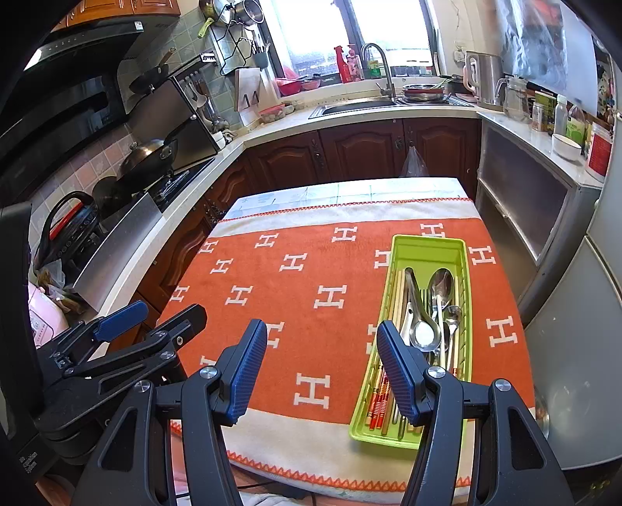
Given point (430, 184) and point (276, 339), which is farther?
point (430, 184)

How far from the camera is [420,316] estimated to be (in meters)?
0.298

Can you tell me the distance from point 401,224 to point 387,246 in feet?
0.239

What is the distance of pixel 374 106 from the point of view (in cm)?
96.1

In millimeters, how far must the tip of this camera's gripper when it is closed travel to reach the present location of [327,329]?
219

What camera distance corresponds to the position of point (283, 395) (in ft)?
0.929

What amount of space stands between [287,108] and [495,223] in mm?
1267

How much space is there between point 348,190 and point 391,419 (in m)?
0.533

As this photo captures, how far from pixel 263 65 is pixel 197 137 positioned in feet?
2.225

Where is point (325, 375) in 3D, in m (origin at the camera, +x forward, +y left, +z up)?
(0.292, -0.005, -0.145)

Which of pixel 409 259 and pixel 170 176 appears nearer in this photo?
pixel 409 259

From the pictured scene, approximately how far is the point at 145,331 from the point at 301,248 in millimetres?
447

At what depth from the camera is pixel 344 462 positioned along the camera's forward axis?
8.11 inches

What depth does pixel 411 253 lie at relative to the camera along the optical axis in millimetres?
380

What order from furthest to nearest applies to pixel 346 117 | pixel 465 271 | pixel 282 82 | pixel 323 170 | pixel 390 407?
pixel 282 82 > pixel 323 170 > pixel 346 117 > pixel 465 271 > pixel 390 407

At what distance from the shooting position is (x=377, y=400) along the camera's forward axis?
0.250 meters

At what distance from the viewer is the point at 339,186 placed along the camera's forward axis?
0.632 meters

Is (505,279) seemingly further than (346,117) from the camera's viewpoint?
No

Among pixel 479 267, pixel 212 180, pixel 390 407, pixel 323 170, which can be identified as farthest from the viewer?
pixel 323 170

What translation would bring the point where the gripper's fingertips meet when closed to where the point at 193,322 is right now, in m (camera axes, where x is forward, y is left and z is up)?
(0.011, 0.086, -0.001)

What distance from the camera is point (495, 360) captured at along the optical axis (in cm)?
23.7

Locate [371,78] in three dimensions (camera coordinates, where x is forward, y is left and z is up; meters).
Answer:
(1.135, -0.312, 1.173)

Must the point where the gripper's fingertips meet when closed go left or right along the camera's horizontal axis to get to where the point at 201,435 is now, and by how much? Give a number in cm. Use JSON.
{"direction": "left", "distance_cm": 3.4}

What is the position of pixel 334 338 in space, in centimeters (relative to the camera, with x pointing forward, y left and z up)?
(32.8, -1.8, -10.2)

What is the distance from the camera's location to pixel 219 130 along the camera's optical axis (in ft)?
3.457

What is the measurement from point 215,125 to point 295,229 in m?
0.982

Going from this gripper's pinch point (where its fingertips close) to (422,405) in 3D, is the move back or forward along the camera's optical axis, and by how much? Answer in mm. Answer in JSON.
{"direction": "back", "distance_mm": 64}
